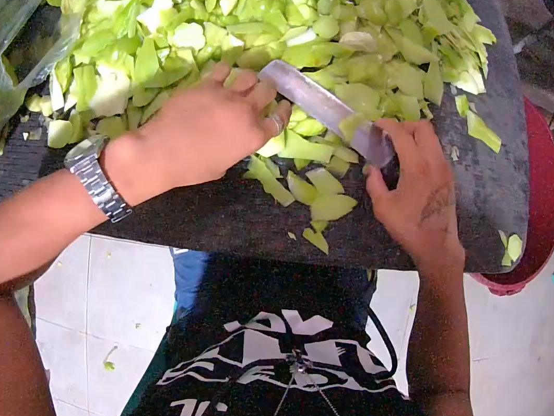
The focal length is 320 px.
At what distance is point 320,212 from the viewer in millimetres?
364

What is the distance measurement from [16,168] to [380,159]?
19.50 inches

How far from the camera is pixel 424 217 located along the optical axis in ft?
0.927

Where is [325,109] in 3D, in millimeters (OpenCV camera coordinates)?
(58, -110, 354)

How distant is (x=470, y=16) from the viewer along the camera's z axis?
0.365 metres

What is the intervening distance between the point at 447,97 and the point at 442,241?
214 mm

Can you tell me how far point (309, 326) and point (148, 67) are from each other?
15.08 inches

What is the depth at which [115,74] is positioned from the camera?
0.348 m

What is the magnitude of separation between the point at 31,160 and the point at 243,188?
1.007 ft

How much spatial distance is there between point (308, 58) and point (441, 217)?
0.236 metres

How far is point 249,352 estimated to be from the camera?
1.036ft

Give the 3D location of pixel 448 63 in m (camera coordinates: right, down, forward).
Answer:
(0.242, -0.184, 0.359)

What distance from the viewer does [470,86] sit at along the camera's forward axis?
0.363 meters

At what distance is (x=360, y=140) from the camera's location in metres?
0.358

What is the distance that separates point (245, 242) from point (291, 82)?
0.630ft

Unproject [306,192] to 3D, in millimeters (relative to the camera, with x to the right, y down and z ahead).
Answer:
(33, -17, 363)

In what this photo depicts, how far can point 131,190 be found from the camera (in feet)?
0.748

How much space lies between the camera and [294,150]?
1.201ft
